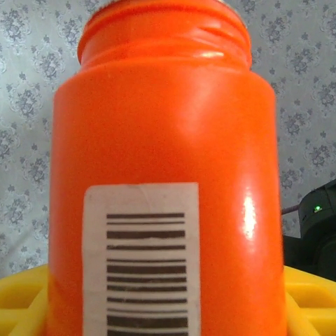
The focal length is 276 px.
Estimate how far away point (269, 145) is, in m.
0.061
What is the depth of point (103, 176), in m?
0.053
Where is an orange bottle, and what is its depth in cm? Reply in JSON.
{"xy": [164, 140], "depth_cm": 5.3}
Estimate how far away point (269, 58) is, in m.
0.597
